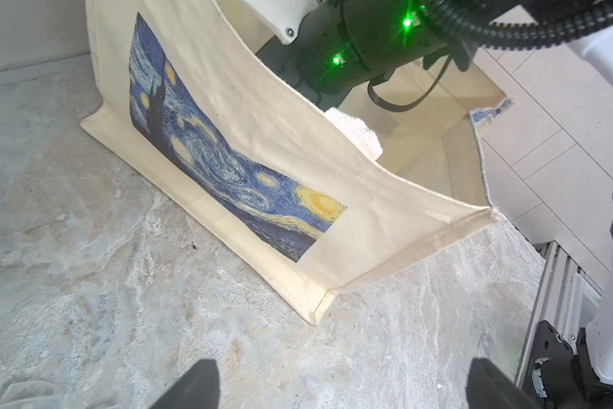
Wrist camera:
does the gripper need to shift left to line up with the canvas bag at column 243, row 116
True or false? true
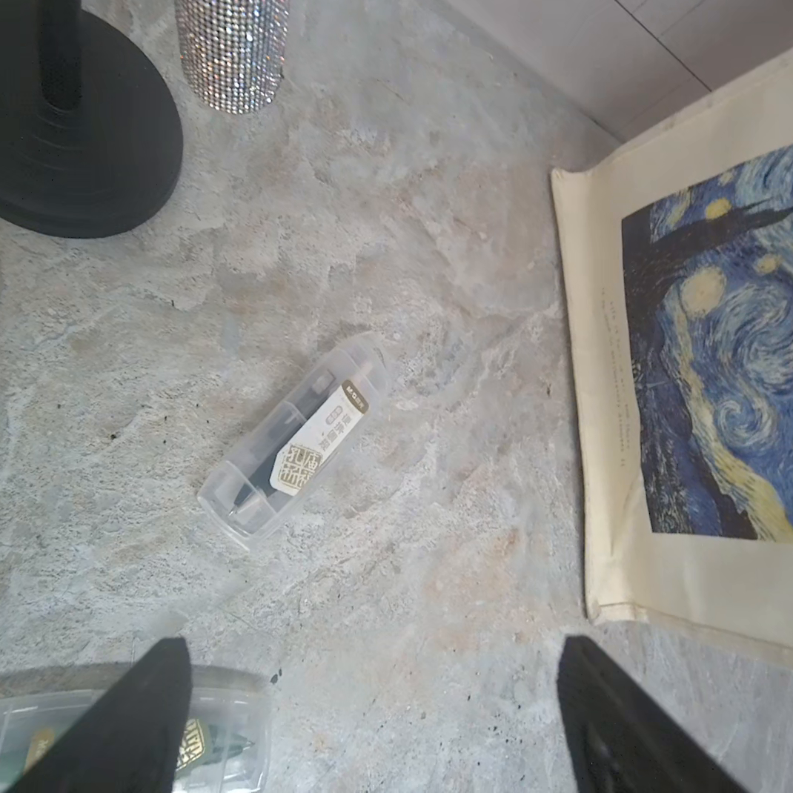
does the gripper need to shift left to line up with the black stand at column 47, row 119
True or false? true
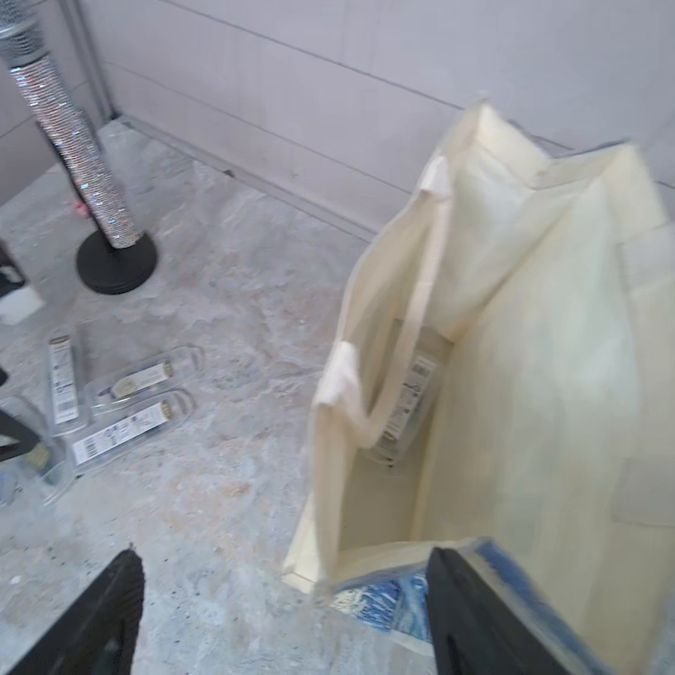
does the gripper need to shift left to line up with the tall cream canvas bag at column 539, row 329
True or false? false
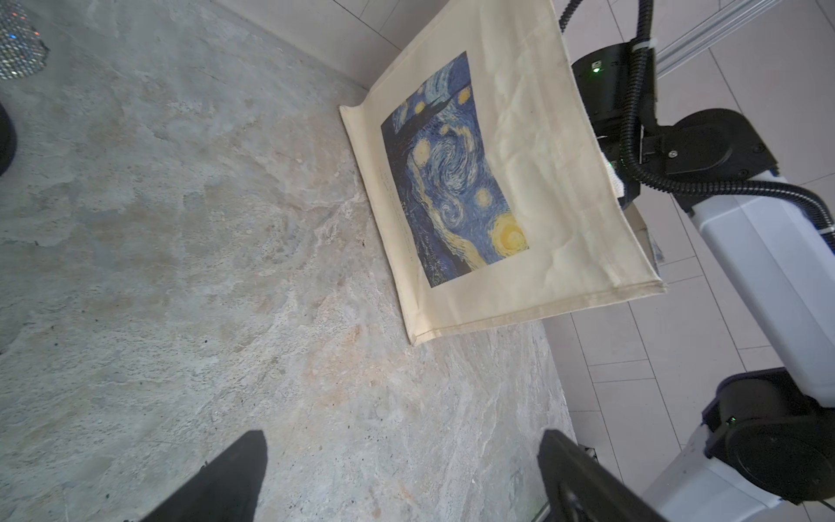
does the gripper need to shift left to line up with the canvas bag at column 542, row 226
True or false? false
